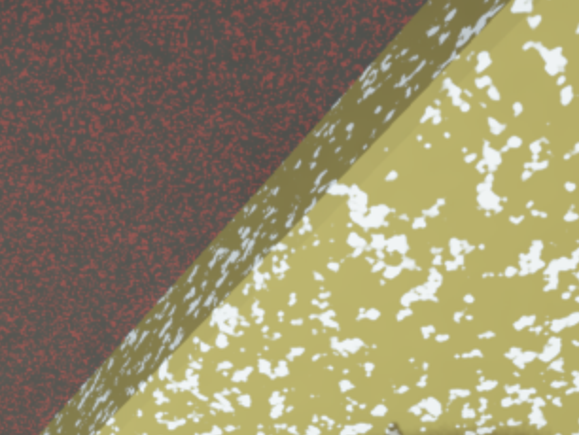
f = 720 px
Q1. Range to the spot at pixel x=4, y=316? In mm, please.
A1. Roughly 1248 millimeters from the viewpoint.

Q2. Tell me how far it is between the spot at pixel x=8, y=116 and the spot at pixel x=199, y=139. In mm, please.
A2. Straight line: 279 millimeters.

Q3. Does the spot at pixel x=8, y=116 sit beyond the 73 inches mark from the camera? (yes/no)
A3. No

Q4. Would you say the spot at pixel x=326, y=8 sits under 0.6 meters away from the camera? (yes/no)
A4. No

